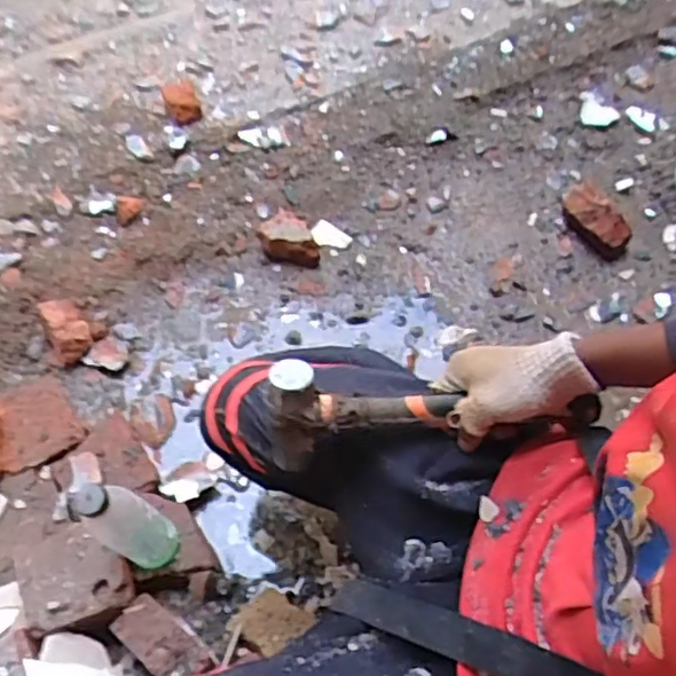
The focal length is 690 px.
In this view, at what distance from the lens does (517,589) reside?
0.521 m

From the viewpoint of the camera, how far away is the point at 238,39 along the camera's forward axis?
4.080 feet

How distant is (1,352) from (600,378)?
0.783 meters

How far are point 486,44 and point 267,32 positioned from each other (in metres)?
0.391

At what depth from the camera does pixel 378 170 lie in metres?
1.114

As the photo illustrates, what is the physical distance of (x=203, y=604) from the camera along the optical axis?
792 millimetres

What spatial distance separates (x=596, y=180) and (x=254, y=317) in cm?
57.0

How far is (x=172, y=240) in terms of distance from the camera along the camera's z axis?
3.399 feet

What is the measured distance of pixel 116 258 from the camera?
3.355ft

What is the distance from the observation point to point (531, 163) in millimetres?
1121

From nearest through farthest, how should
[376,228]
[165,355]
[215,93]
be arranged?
[165,355] → [376,228] → [215,93]

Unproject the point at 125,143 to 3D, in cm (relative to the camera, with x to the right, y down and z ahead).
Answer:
(-33.9, -31.0, 110.2)

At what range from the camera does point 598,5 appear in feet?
4.110

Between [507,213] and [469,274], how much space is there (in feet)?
0.429

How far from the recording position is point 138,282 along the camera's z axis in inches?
40.08

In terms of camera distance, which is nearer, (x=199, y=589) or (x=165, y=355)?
(x=199, y=589)

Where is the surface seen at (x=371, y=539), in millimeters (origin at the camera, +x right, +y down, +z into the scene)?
(30, 179, 614)

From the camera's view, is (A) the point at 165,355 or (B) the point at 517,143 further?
(B) the point at 517,143

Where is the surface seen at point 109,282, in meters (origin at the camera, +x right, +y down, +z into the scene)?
(-0.334, -0.081, 1.009)

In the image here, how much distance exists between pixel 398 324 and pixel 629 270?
34.9 cm

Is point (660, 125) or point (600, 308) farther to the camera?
point (660, 125)

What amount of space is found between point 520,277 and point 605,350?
1.590 feet

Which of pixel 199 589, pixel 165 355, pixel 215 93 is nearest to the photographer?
pixel 199 589
